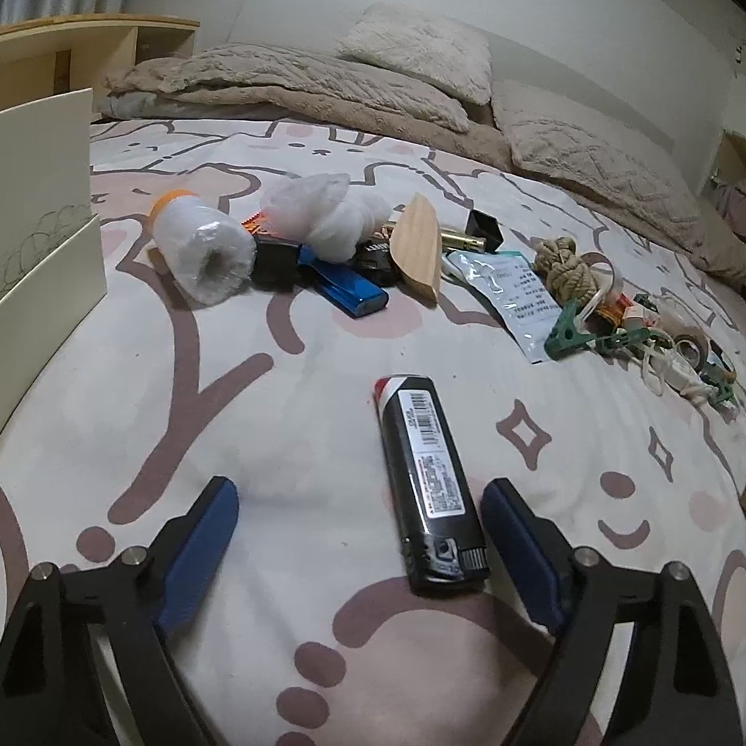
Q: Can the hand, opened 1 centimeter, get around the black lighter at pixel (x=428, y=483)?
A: No.
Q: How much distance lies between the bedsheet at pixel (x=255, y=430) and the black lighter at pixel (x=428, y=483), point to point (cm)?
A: Approx. 6.0 centimeters.
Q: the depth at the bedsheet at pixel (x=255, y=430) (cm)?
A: Approx. 11.9 centimeters.
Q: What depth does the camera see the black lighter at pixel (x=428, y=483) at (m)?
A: Approx. 0.107 meters.
